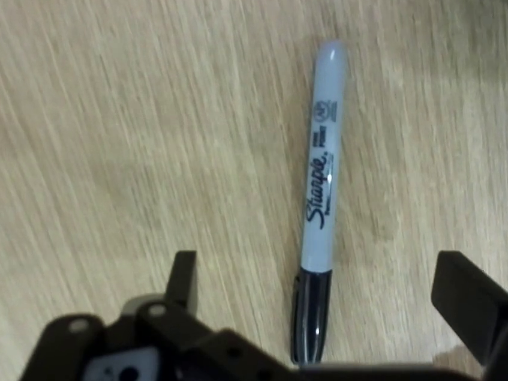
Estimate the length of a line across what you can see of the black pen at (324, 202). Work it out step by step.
True size ~ 1.2 cm
Opposite edges: (305, 201), (336, 204)
Size in pixels = sqrt((336 - 305)**2 + (204 - 201)**2) = 31 px
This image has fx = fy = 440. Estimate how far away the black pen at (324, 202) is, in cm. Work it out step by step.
Depth = focal length * true size / size in pixels = 440 * 1.2 / 31 = 17.0 cm
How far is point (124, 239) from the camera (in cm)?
18.5
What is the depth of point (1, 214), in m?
0.183
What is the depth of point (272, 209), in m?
0.180
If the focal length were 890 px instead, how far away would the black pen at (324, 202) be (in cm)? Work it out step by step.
Depth = focal length * true size / size in pixels = 890 * 1.2 / 31 = 34.5 cm
